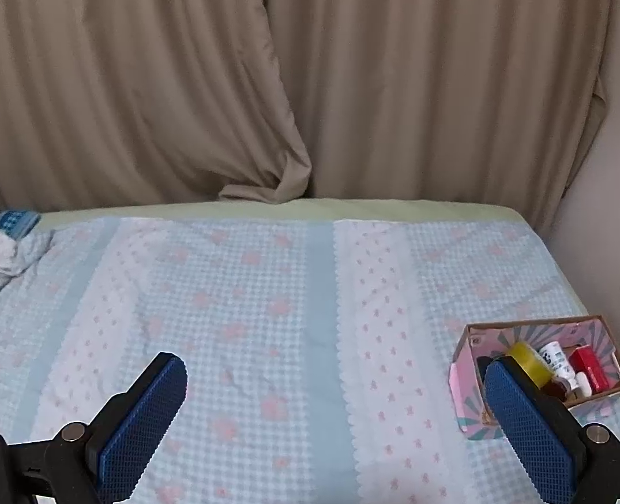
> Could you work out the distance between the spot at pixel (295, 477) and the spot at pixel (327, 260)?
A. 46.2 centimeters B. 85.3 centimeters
A. 46.2 centimeters
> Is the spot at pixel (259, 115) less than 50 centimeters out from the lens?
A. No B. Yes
A. No
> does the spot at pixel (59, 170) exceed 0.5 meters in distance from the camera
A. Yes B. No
A. Yes
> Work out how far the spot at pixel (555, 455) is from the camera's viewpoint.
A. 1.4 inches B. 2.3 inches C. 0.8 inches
B. 2.3 inches
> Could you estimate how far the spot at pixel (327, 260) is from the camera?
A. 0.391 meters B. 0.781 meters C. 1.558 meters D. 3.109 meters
B. 0.781 meters
